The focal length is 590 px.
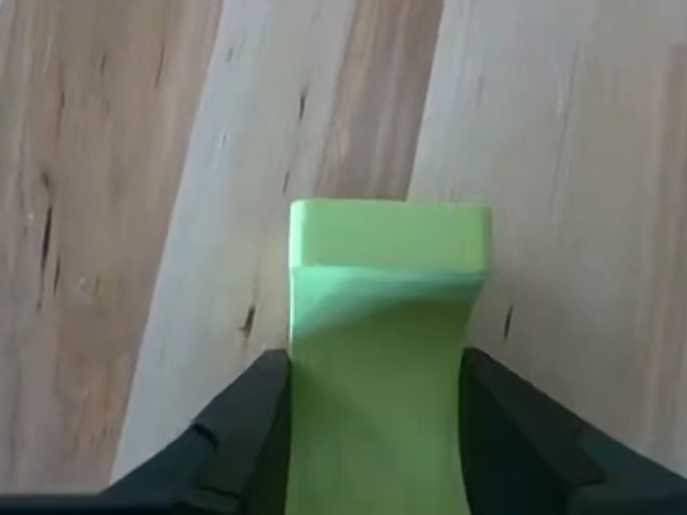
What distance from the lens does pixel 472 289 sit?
0.304 feet

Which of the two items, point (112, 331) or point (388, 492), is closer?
point (388, 492)

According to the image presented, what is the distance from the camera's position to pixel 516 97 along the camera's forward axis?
0.122 m

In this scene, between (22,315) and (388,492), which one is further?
(22,315)

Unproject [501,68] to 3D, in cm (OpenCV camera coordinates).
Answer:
(3.2, -3.8, 12.3)

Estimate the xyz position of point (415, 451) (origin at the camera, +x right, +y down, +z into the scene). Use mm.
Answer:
(11, 30, 92)

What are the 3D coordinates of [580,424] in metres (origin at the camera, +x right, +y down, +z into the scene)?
(0.031, 0.022, 0.078)

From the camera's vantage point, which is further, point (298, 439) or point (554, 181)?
point (554, 181)

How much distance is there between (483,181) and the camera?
11.9cm

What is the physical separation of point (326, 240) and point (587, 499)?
1.95 inches

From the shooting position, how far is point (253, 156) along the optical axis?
0.117 m

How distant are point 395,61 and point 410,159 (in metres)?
0.021

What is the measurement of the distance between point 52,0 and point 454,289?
0.099 meters

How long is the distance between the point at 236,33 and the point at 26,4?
0.043 m

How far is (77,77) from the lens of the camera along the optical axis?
0.117 meters

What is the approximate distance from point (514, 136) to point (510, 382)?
0.052m

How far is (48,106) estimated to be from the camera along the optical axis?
0.380 feet

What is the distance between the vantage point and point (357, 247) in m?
0.091

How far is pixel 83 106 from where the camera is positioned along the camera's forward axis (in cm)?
11.6

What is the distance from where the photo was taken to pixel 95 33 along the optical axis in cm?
11.8
